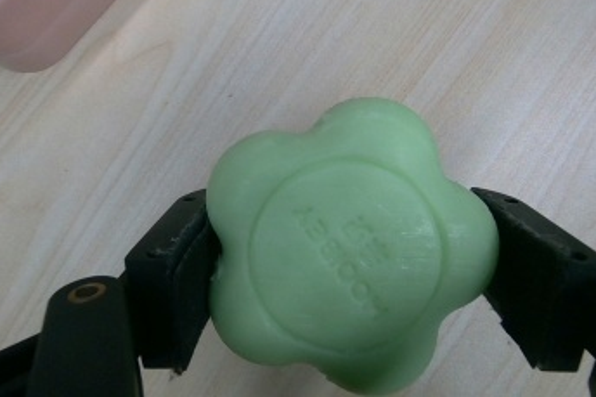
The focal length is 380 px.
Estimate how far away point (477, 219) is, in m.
0.079
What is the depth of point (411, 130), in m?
0.077
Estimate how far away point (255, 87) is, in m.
0.145
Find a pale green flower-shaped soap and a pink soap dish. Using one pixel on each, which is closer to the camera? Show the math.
Pale green flower-shaped soap: pixel (359, 238), depth ≈ 7.2 cm
Pink soap dish: pixel (21, 19), depth ≈ 12.6 cm
Depths: 7.2 < 12.6
Closer to the camera: pale green flower-shaped soap
